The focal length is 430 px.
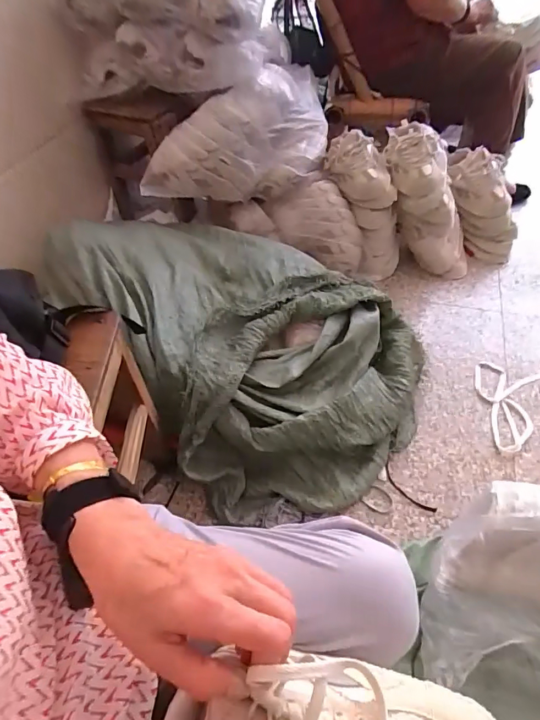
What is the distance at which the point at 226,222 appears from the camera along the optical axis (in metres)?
1.212

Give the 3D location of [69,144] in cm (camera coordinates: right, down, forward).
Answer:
(-54.7, -58.9, 117.5)

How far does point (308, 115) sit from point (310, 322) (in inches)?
22.62

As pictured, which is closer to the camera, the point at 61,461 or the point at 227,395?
the point at 61,461

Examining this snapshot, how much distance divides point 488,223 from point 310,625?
129.9 centimetres

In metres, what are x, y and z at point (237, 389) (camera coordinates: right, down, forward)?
(-0.061, 0.055, 0.797)

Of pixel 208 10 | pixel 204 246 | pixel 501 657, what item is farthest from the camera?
pixel 204 246

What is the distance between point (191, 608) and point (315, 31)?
1269mm

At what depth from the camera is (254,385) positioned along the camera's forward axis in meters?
0.808

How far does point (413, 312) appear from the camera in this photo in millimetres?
1190

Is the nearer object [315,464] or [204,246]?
[315,464]

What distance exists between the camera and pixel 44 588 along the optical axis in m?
0.314

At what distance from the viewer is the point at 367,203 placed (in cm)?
113.7

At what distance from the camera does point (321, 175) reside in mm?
1149

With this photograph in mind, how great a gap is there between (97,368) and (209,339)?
13.35 inches

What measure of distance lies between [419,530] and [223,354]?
1.637 feet

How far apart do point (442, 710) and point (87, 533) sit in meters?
0.255

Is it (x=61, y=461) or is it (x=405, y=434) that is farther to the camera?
(x=405, y=434)

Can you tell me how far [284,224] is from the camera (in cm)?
114.8

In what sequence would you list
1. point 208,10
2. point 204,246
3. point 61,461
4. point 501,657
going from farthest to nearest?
point 204,246 > point 208,10 > point 501,657 > point 61,461

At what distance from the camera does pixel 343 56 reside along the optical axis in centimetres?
114.5

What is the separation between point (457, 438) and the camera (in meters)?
0.931

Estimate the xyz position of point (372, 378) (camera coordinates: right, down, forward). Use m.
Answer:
(0.214, 0.040, 0.901)
